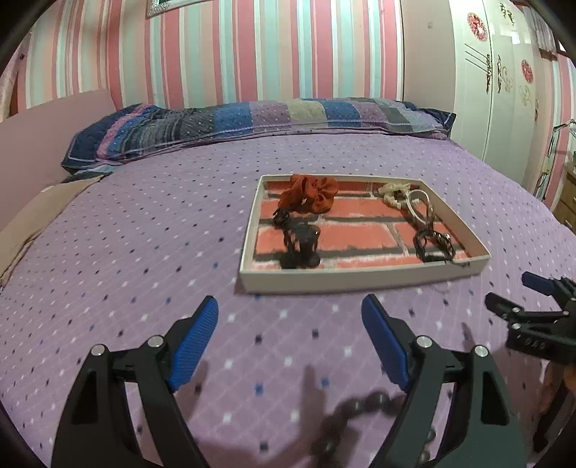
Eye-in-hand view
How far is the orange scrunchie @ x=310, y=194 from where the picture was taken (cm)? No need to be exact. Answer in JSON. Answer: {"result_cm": 33}
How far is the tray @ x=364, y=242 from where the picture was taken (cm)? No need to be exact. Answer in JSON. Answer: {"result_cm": 29}
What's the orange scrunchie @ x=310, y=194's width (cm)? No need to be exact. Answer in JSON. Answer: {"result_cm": 8}
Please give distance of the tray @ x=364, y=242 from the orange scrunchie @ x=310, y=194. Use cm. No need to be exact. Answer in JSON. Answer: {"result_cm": 11}
